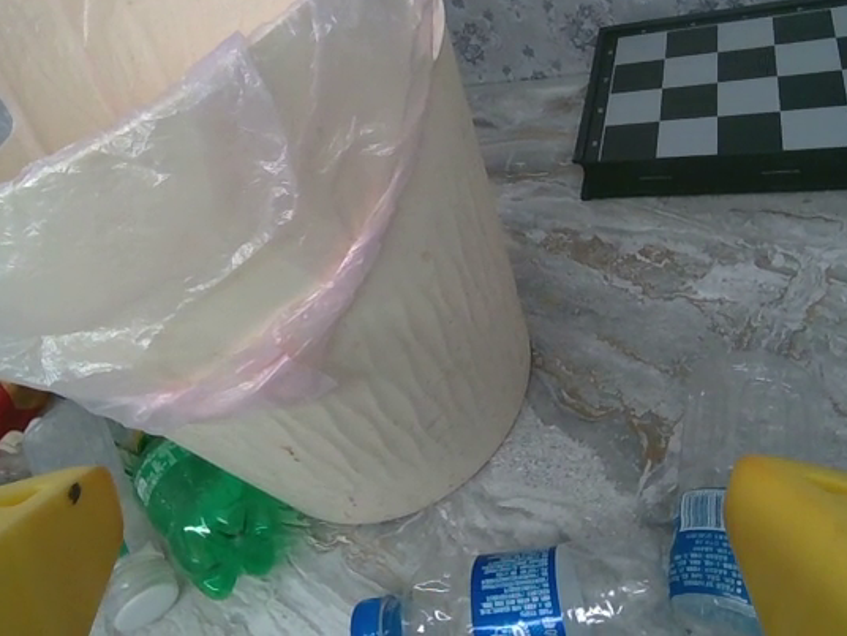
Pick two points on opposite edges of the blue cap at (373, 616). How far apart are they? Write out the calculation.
Real size ≈ 2.5 cm
Edges: (353, 616), (400, 616)
Size in the image = 400 - 353 = 47 px
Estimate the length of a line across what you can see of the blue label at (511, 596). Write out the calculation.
Real size ≈ 4.0 cm
Edges: (471, 601), (557, 592)
Size in the image = sqrt((557 - 471)^2 + (601 - 592)^2) = 86 px
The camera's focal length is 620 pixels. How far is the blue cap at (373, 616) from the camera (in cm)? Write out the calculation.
Distance from the camera = focal length * real size / size in the image = 620 * 2.5 / 47 = 33.0 cm
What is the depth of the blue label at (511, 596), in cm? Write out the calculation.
Distance from the camera = focal length * real size / size in the image = 620 * 4.0 / 86 = 28.8 cm
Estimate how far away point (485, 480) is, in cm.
37.3
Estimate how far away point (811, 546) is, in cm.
7.5
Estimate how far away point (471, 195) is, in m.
0.277
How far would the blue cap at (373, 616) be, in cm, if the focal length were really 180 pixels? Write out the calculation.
Distance from the camera = focal length * real size / size in the image = 180 * 2.5 / 47 = 9.6 cm
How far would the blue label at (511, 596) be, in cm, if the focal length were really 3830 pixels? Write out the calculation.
Distance from the camera = focal length * real size / size in the image = 3830 * 4.0 / 86 = 178.1 cm
